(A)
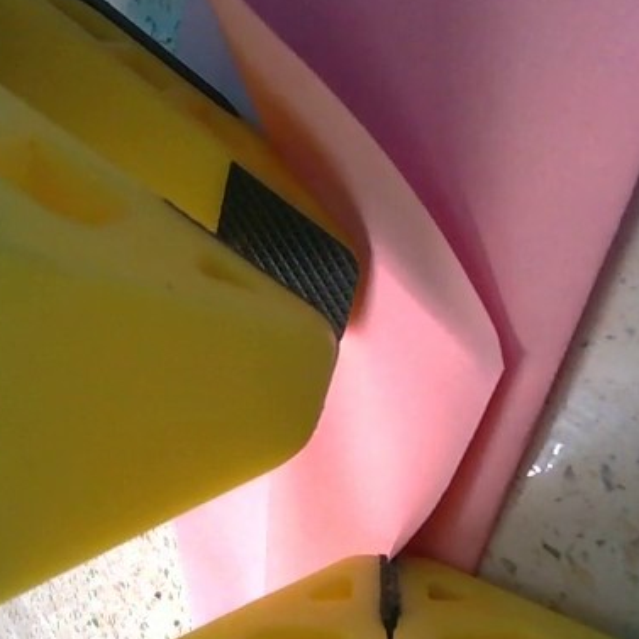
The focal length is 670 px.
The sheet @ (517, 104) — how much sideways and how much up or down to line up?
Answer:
1.3cm to the right and 6.4cm up, roughly.
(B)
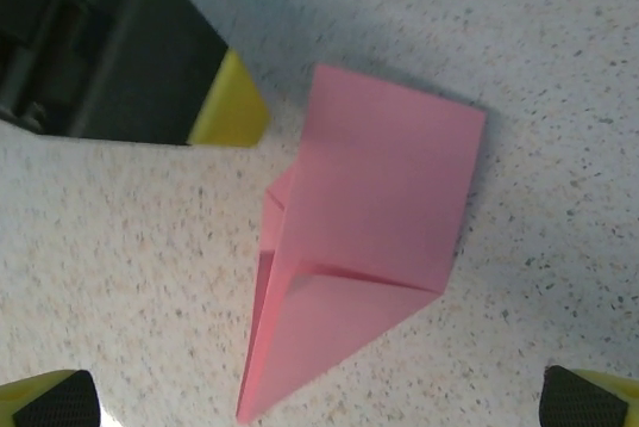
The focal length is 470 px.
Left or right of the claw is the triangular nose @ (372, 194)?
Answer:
Should be right.
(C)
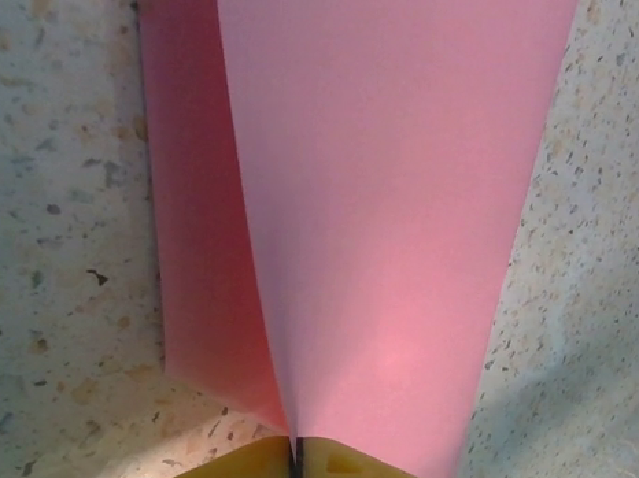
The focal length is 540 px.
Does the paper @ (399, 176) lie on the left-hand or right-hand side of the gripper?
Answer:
My answer: right.
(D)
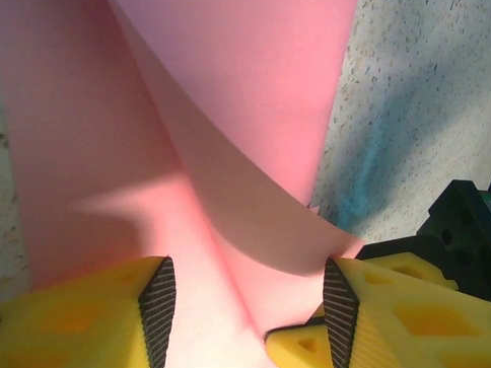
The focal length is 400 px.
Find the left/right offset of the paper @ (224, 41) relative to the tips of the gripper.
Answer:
Roughly 0.6cm to the left.
